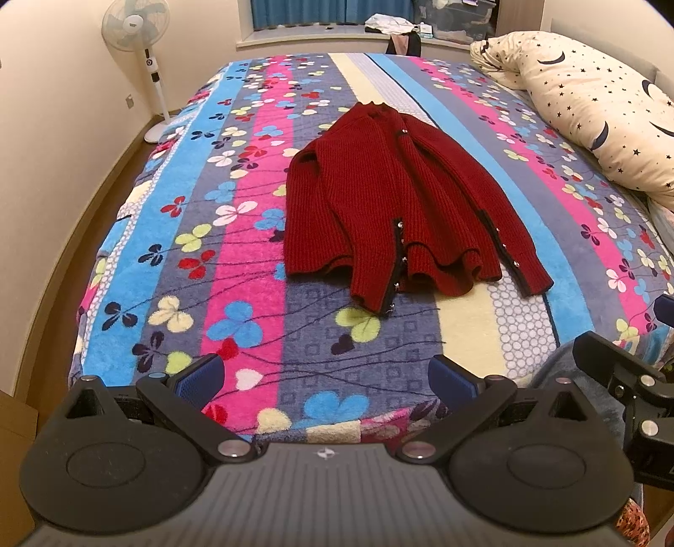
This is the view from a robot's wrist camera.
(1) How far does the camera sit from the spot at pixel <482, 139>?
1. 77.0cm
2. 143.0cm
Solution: 1
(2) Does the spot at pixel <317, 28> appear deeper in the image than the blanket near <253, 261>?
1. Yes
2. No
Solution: 1
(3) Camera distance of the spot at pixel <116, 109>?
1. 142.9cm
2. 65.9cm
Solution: 1
